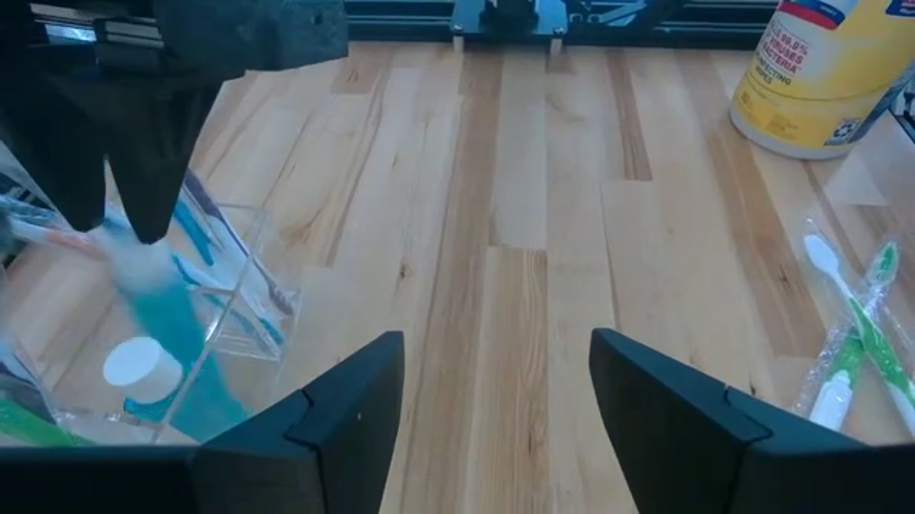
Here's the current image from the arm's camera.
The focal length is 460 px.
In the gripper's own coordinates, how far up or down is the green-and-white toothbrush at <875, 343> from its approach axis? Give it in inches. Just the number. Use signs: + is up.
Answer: -3.3
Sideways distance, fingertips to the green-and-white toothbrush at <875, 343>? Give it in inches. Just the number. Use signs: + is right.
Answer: 9.4
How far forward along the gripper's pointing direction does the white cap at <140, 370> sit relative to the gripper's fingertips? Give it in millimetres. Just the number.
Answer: 69
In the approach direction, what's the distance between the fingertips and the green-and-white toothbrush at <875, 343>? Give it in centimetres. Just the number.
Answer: 14.6
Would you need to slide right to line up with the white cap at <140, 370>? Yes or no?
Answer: No.
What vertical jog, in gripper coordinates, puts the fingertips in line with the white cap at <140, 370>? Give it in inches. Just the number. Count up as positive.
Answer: -2.1
